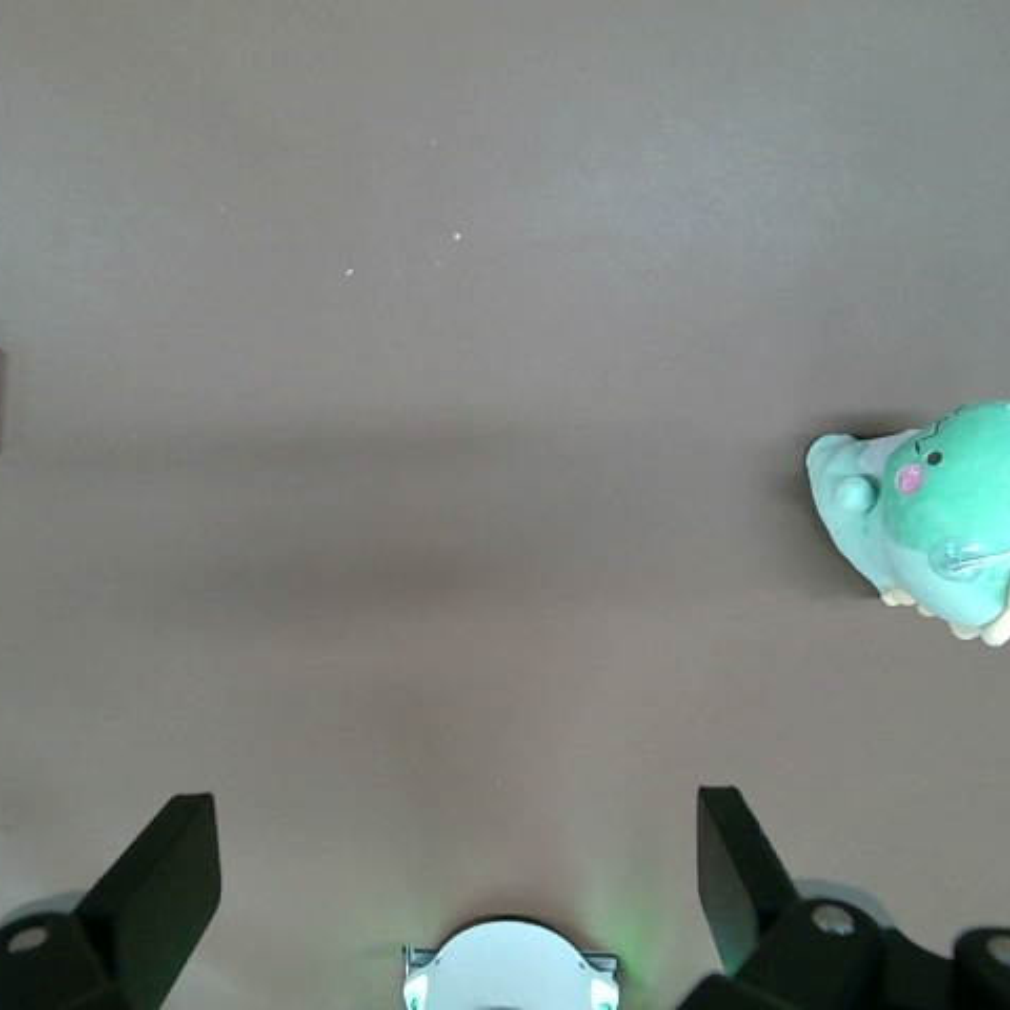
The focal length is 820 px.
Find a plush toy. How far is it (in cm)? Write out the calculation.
Location: (962, 516)
Endpoints: (936, 424), (984, 640)
Span in the image = √((984 - 936)² + (640 - 424)²) = 221 px
True span ≈ 12.4 cm
Depth = focal length × true span / span in the image = 820 × 12.4 / 221 = 46.0 cm
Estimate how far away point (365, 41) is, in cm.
53.4
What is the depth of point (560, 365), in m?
0.581
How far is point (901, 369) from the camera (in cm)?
56.8
